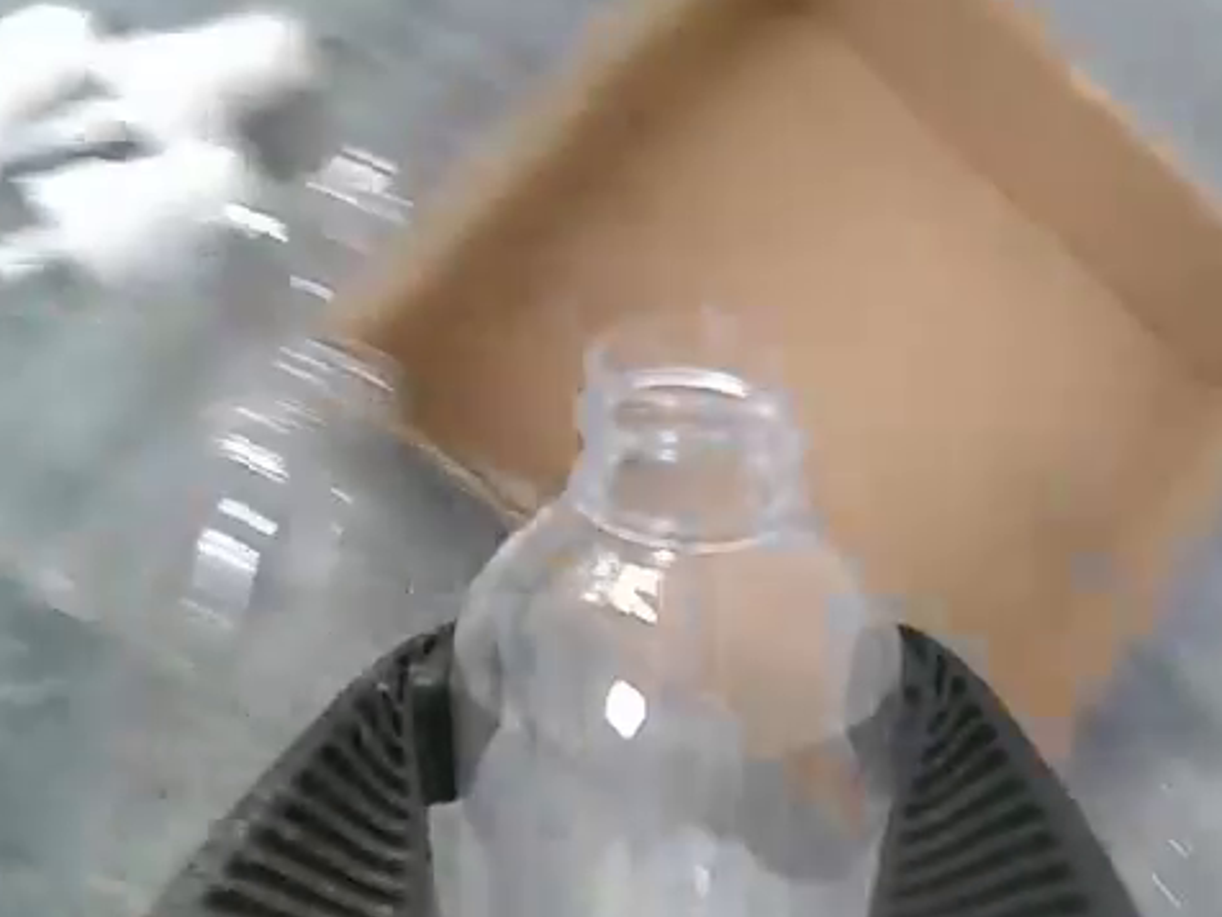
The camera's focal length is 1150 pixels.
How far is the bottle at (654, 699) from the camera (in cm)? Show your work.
Real size ~ 4.4 cm
Edge pixels: (458, 699), (892, 699)
Apparent size = 892 - 458 = 434 px
Depth = focal length * real size / apparent size = 1150 * 4.4 / 434 = 11.7 cm
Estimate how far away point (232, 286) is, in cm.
26.7
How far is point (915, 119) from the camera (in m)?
0.301
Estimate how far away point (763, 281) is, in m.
0.289
